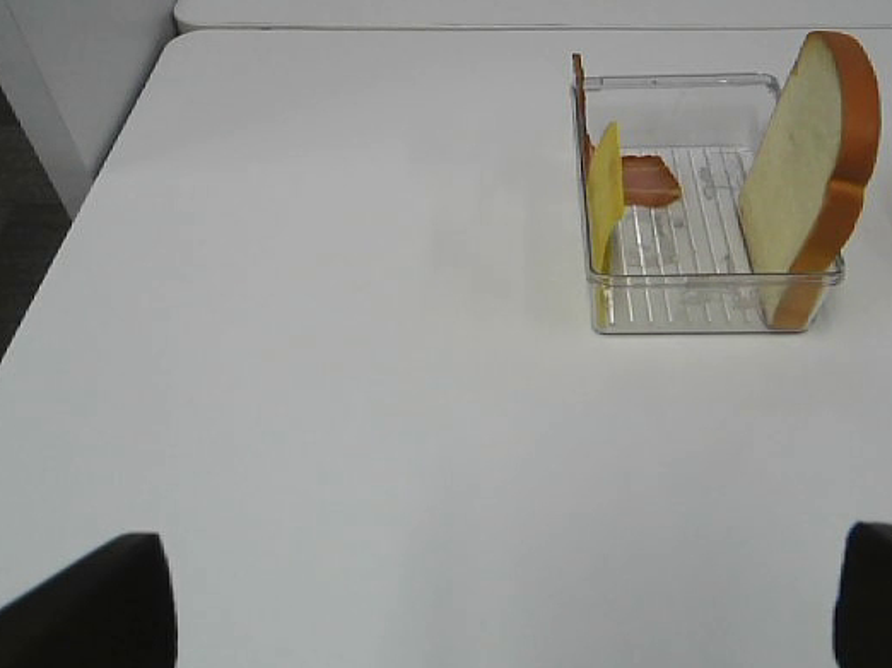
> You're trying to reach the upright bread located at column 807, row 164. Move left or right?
right
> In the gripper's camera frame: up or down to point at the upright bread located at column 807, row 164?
up
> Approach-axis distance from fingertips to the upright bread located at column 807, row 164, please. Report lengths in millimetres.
336
